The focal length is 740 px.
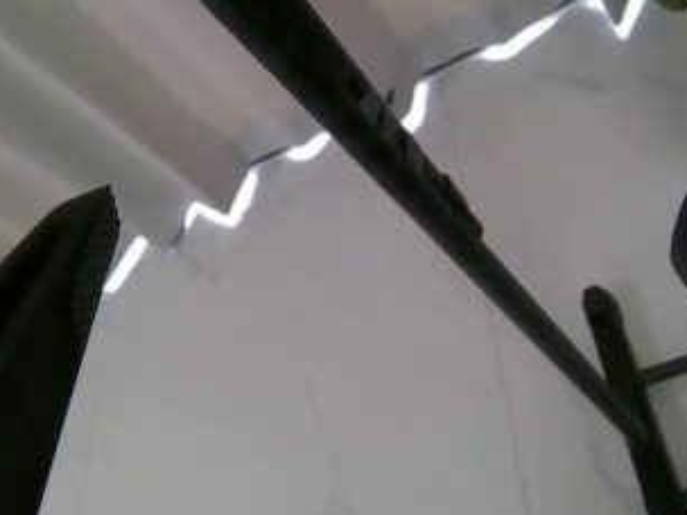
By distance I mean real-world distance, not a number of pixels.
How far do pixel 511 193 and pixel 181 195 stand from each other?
66.2cm

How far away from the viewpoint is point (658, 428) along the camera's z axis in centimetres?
82.5

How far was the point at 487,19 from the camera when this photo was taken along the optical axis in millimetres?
1214

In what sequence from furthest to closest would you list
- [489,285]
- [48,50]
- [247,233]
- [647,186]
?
[247,233], [48,50], [647,186], [489,285]

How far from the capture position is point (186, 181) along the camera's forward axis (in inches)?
54.11

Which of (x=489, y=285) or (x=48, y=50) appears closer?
(x=489, y=285)

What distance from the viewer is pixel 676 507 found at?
2.486 ft

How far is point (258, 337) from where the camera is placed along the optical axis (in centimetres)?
123.7

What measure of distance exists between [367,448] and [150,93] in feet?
2.35

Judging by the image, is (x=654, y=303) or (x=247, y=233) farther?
(x=247, y=233)

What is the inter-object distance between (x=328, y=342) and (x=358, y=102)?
30.29 inches

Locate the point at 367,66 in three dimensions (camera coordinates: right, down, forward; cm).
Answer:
(4.1, -33.3, 126.5)

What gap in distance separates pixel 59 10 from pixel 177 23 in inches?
7.25

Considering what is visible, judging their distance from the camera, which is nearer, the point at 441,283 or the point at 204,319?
the point at 441,283

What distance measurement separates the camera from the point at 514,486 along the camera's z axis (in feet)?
2.91

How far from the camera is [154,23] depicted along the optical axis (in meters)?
1.19

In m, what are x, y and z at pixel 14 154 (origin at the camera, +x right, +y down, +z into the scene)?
(-0.585, -0.184, 1.288)

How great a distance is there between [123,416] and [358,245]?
0.54 metres

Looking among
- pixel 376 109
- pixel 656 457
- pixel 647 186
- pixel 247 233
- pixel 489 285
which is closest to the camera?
pixel 376 109

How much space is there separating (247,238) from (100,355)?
1.243 feet

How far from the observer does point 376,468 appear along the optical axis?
1001mm

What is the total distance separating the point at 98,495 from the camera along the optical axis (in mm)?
1271

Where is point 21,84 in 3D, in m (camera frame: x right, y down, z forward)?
(-0.534, -0.287, 1.195)
